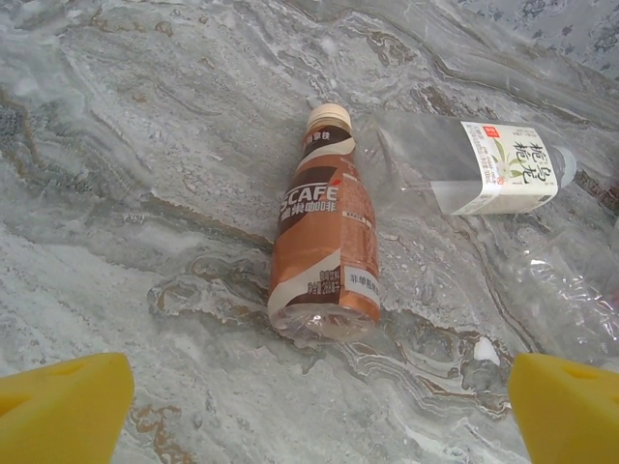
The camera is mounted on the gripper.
- With axes x right, y down, z forward, give the vector in mm that goes from the camera to the brown bottle.
= (4, 30, 180)
- Suppose the fingertips of the gripper sit at the origin. Along the camera axes, x right, y down, z forward, where is the white label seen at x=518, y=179, in mm?
= (150, -74, 186)
